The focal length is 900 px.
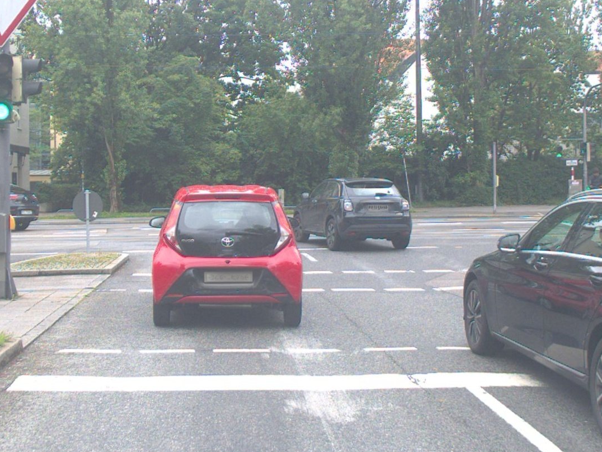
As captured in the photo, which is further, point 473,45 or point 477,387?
point 473,45

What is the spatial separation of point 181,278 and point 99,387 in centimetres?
244

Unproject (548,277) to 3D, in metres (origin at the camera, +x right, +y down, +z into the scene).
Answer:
(1.77, 0.35, 6.63)

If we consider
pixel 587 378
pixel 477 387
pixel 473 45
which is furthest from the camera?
pixel 473 45

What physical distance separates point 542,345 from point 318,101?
37.1 meters

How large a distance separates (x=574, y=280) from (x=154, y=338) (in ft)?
14.0

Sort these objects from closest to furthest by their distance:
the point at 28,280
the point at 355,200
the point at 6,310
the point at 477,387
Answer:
the point at 477,387 → the point at 6,310 → the point at 28,280 → the point at 355,200

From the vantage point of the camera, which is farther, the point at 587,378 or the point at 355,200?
the point at 355,200

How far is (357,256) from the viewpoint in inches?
718

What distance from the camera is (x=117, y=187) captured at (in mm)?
43148

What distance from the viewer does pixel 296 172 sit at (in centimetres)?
4992

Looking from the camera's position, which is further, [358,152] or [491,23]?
[491,23]

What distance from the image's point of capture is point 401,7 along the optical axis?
41.8 m

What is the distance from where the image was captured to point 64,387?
259 inches

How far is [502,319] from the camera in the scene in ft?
25.6

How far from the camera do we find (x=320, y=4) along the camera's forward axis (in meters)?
39.2

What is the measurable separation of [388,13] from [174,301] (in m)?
34.9

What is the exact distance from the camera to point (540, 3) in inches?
1839

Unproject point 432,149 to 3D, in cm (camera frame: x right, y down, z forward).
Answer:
(742, -414, 5180)

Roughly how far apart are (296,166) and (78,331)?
40.9m

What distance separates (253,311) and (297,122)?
39941mm

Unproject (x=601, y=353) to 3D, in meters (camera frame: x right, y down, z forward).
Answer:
(1.87, 0.75, 5.83)

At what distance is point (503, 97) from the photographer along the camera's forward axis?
53.8 m
